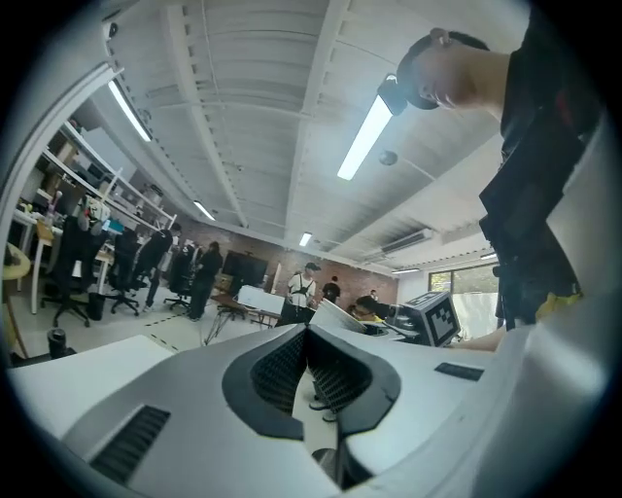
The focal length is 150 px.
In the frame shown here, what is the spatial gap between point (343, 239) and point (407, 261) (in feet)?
9.171

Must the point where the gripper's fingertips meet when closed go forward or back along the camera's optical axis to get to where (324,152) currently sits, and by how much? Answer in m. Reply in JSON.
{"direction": "forward", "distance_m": 1.651}

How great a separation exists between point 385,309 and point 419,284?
4.660 metres

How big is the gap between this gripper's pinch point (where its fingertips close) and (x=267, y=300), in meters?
2.032

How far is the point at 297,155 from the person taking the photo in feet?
5.471

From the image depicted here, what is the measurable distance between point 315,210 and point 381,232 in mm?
1710

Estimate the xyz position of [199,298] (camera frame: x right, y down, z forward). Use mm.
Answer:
(-2060, 946, 2260)

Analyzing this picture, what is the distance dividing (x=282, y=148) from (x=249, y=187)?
4.687ft

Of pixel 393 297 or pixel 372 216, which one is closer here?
pixel 372 216

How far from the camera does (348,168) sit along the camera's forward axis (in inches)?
57.65

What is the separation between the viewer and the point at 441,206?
197.1cm

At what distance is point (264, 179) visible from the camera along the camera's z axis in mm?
2566

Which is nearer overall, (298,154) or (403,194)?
(298,154)

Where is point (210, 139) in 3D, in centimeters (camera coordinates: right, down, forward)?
(-154.4, -165.8, 168.9)

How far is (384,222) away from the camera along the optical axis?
295.7 centimetres

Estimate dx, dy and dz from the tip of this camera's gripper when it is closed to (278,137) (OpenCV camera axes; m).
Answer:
(-0.438, -1.510, 1.549)

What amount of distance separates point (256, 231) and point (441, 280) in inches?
270.88

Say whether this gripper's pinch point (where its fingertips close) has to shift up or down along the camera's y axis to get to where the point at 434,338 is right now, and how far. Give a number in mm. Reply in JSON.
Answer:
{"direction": "down", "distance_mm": 61}

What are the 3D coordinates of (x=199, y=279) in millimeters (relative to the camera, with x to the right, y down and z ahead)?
(-2034, 595, 2280)

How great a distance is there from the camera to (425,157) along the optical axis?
4.407 feet

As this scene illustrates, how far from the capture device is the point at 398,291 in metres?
5.504

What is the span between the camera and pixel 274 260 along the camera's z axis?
4902 millimetres

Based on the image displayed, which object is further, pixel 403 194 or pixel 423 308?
pixel 403 194

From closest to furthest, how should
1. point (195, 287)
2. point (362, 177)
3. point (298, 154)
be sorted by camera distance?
point (298, 154)
point (362, 177)
point (195, 287)

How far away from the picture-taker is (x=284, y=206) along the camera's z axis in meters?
3.387

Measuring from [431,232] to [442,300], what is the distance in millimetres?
3320

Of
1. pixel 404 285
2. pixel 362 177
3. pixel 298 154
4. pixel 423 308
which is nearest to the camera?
pixel 423 308
